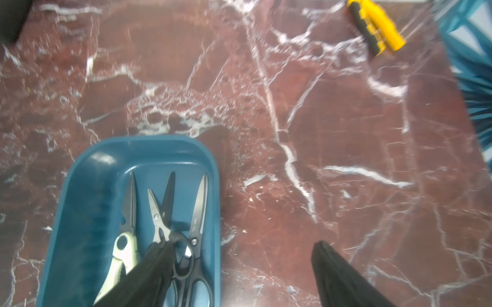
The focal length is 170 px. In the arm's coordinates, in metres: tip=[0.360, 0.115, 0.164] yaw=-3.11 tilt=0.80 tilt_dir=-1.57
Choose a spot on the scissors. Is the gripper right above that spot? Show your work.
Scissors: at (125, 258)
Where the gripper would land: (240, 229)
Offset right in the image ≈ -0.138 m
Offset up in the image ≈ -0.030 m
Image right, in the arm's axes = (cos(yaw), sin(yaw)) = (cos(-3.11), sin(-3.11)) = (-1.000, -0.032)
Image up, in the arm's axes = (-sin(yaw), cos(yaw)) = (0.032, -1.000)
Move = offset right * image right + offset up * image up = -0.138 * (-1.000, -0.032) + (-0.030) * (0.032, -1.000) = (0.137, 0.034) m
New position = tip + move = (0.360, 0.115) + (0.137, 0.034) = (0.497, 0.149) m
Distance to move = sqrt(0.137^2 + 0.034^2) = 0.141 m
Lined up (within 0.02 m)? 0.141 >= 0.02, so no
